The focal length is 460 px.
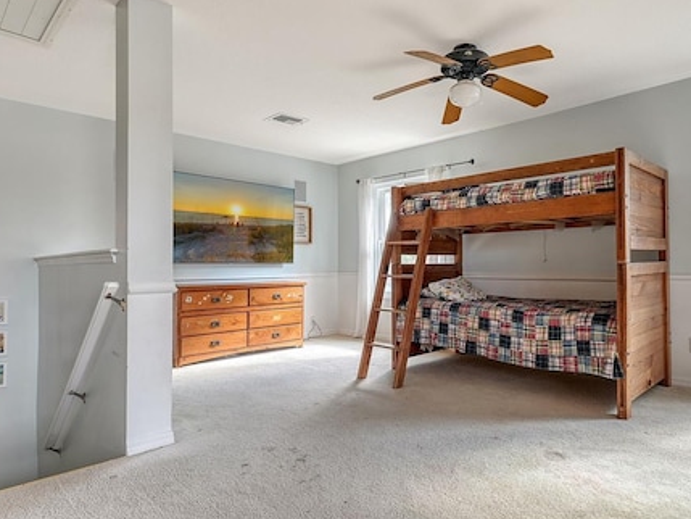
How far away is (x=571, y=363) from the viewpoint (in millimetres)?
2793

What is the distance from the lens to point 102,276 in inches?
103

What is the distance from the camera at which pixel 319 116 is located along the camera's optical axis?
4242 millimetres

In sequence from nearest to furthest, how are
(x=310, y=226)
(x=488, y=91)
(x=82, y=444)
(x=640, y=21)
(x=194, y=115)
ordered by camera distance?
(x=640, y=21) < (x=82, y=444) < (x=488, y=91) < (x=194, y=115) < (x=310, y=226)

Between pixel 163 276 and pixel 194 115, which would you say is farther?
pixel 194 115

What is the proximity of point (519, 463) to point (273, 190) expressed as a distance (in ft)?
13.4

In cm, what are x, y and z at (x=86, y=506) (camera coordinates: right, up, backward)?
(-96, -93, -184)

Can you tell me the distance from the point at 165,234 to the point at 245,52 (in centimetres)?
135

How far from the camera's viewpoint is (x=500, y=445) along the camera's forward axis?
2217 mm

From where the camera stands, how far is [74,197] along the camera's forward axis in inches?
164

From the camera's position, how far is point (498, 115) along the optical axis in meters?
4.05

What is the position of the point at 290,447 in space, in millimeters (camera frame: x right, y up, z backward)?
(-259, -929, -2314)

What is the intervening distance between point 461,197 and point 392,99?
1.06 meters

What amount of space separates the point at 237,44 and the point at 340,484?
100.0 inches

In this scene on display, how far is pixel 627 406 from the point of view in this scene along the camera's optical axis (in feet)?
8.17

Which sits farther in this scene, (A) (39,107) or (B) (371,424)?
(A) (39,107)

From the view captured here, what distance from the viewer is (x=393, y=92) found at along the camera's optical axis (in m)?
2.93

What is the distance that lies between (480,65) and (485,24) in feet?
0.72

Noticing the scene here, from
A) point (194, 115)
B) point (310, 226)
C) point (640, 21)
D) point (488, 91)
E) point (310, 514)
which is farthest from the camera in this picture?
point (310, 226)

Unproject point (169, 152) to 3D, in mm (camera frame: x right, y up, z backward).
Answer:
(-892, 556, -2472)

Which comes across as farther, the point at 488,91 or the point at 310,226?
the point at 310,226

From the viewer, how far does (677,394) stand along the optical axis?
9.54 feet

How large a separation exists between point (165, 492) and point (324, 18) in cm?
242
